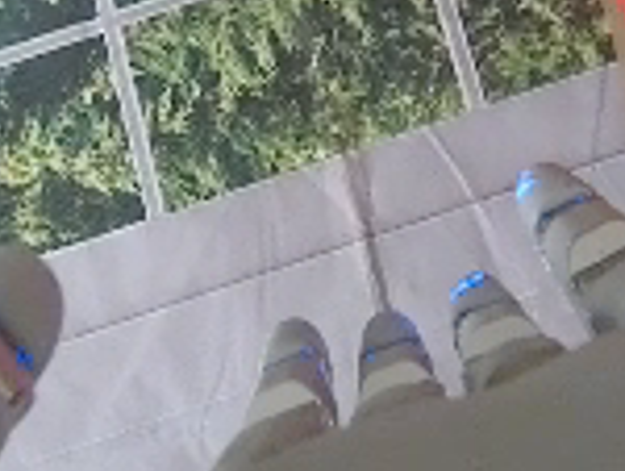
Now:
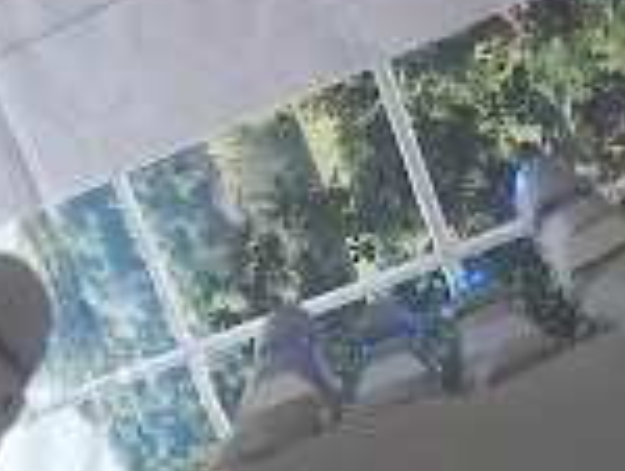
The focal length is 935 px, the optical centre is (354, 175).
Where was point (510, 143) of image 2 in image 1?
out of view
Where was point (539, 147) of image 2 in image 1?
out of view
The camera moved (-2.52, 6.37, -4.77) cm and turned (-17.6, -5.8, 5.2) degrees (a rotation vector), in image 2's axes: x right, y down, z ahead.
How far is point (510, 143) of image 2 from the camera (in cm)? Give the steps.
Same point in image 1: out of view, so can't triangulate
Estimated depth ~ 59.3 cm
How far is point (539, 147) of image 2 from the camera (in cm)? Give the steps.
Same point in image 1: out of view, so can't triangulate
Estimated depth ~ 59.1 cm
